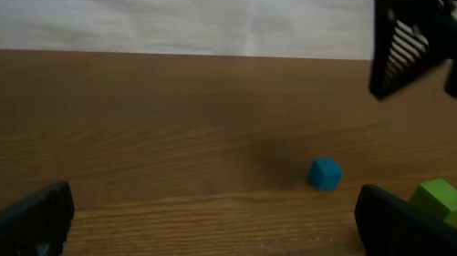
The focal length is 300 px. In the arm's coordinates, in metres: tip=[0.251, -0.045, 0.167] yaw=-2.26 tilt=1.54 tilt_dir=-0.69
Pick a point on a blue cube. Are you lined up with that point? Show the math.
Blue cube: pixel (325, 173)
Where the gripper would land if lowered vertically: below the image
Gap right in the image ≈ 0.146 m
Gap up in the image ≈ 0.193 m
Image right, in the arm's axes = (cos(yaw), sin(yaw)) = (cos(-2.26), sin(-2.26)) = (-0.636, -0.772)
Image up, in the arm's axes = (-sin(yaw), cos(yaw)) = (0.772, -0.636)
Move = gap right · image right + gap up · image up = 0.146 · (-0.636, -0.772) + 0.193 · (0.772, -0.636) = (0.056, -0.235) m
Target = tip + move = (0.251, -0.045) + (0.056, -0.235) = (0.307, -0.280) m
Distance to move = √(0.056² + (-0.235)²) = 0.242 m
Lined up (within 0.02 m)? 0.242 ≥ 0.02, so no
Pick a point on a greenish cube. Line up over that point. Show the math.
Greenish cube: pixel (439, 200)
Where the gripper would land if lowered vertically: below the image
Gap right in the image ≈ 0.203 m
Gap up in the image ≈ 0.112 m
Image right, in the arm's axes = (cos(yaw), sin(yaw)) = (cos(-2.26), sin(-2.26)) = (-0.636, -0.772)
Image up, in the arm's axes = (-sin(yaw), cos(yaw)) = (0.772, -0.636)
Move = gap right · image right + gap up · image up = 0.203 · (-0.636, -0.772) + 0.112 · (0.772, -0.636) = (-0.043, -0.228) m
Target = tip + move = (0.251, -0.045) + (-0.043, -0.228) = (0.208, -0.273) m
Distance to move = √((-0.043)² + (-0.228)²) = 0.232 m
Lined up before moving (within 0.02 m)? 0.232 ≥ 0.02, so no
